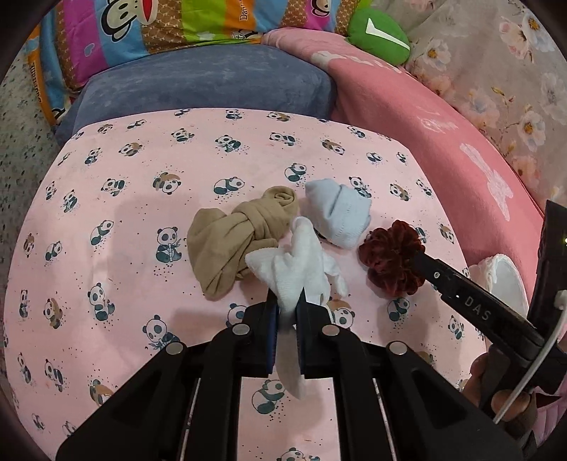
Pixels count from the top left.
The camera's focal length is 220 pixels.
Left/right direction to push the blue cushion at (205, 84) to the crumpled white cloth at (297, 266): right.
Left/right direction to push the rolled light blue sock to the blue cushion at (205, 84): left.
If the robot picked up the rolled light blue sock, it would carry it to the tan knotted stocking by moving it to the left in the frame.
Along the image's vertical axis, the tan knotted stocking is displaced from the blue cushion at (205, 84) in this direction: down.
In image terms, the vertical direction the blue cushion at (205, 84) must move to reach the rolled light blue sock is down.
